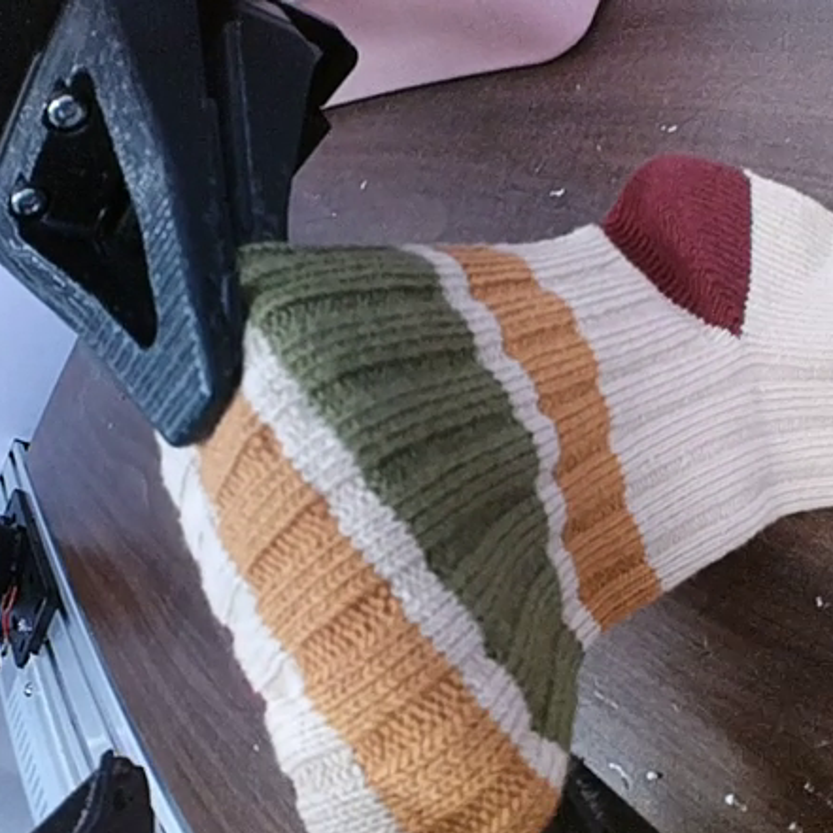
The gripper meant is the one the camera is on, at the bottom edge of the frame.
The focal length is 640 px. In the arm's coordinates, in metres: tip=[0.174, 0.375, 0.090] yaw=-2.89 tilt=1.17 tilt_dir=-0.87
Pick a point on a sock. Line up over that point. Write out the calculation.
Sock: pixel (480, 448)
Going straight down, the gripper lands at: (564, 781)
Offset right in the image ≈ 0.040 m, after correcting for the viewing angle (in raw pixels, the point is left of the landing spot)
Offset up in the image ≈ 0.041 m
Image right, in the arm's axes = (cos(yaw), sin(yaw)) = (cos(-2.89), sin(-2.89)) = (-0.969, -0.249)
Image up, in the arm's axes = (-sin(yaw), cos(yaw)) = (0.249, -0.969)
Move = offset right × image right + offset up × image up = 0.040 × (-0.969, -0.249) + 0.041 × (0.249, -0.969) = (-0.029, -0.050) m
Target = tip + move = (0.174, 0.375) + (-0.029, -0.050) = (0.145, 0.325) m
Length of the move = √((-0.029)² + (-0.050)²) = 0.058 m
Already lined up (within 0.02 m)? 0.058 ≥ 0.02, so no
